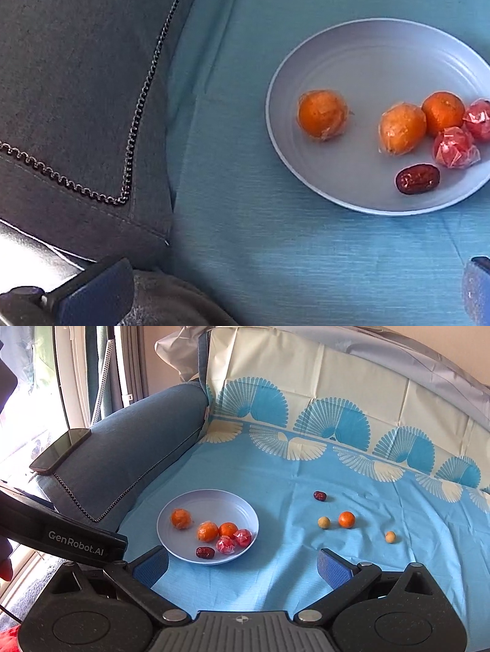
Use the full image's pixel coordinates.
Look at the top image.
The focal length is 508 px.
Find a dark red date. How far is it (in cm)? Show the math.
Pixel: (416, 179)
Edges: (396, 185), (439, 173)
Size in pixels = √((439 - 396)² + (185 - 173)²) = 45 px
Physical size ≈ 3.4 cm
Depth = focal length · physical size / size in pixels = 508 · 3.4 / 45 = 38.4 cm
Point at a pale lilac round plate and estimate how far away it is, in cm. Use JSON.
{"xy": [364, 45], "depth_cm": 44.6}
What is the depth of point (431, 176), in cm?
36.4
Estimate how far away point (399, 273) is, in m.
0.34
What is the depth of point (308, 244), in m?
0.36
